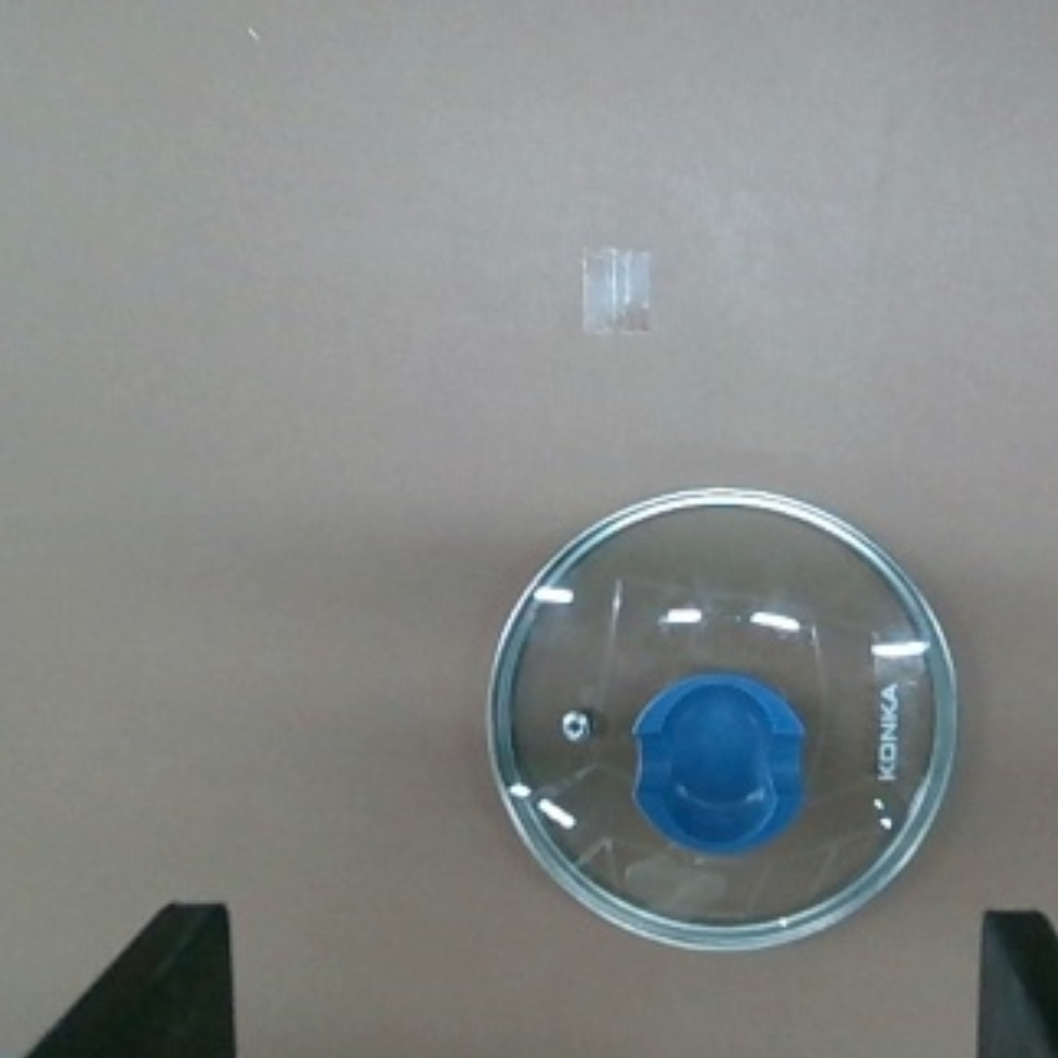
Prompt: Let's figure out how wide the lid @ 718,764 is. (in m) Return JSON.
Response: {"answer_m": 0.171}

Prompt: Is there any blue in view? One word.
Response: Yes

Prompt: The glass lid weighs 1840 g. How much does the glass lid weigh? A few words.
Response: 1840 g

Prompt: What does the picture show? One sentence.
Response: A glass lid with a blue knob rests on a plain surface, with dark gripper fingers at the bottom corners.

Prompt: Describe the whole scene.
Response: A round clear glass lid with a blue knob and the word KONKA lies on a plain grey-brown surface. A small piece of clear, shiny material is on the surface above it. Two dark gripper fingers show at the bottom corners.

